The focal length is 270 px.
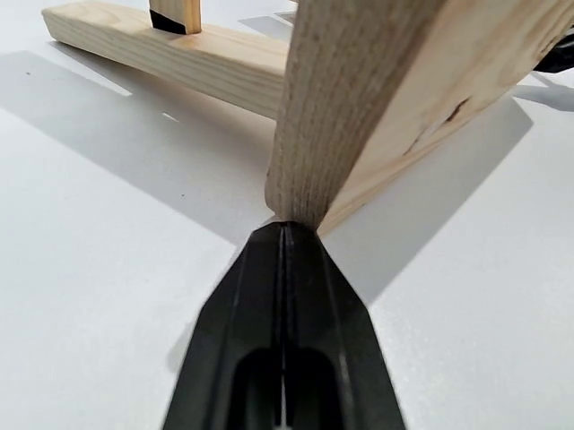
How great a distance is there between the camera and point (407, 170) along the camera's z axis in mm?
137

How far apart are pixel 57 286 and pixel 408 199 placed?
133 millimetres

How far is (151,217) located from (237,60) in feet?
0.24

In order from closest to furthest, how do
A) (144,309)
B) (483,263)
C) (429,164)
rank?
(144,309), (483,263), (429,164)

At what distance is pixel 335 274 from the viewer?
6.7 cm

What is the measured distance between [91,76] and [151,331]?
0.16m

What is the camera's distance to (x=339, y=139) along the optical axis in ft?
0.21

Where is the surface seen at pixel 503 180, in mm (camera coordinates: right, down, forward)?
(116, -22, 144)

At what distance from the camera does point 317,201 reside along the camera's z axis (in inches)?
3.27

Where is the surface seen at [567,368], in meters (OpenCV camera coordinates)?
(0.086, 0.045, 0.081)

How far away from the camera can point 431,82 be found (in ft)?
0.21

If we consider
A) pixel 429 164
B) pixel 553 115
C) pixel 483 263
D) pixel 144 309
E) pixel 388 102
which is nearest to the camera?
pixel 388 102

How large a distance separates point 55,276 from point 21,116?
0.10 m

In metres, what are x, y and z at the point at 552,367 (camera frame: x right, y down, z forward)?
(0.081, 0.044, 0.081)

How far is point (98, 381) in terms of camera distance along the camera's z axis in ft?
0.21

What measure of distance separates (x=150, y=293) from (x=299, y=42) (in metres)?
0.08

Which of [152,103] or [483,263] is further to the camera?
[152,103]

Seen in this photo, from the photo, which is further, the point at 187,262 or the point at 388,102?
the point at 187,262

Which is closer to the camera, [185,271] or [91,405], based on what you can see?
[91,405]

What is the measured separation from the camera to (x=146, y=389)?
0.215 feet

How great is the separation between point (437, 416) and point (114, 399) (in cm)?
7.9

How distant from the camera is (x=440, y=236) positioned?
111mm

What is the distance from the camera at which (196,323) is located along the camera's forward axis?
0.06 metres
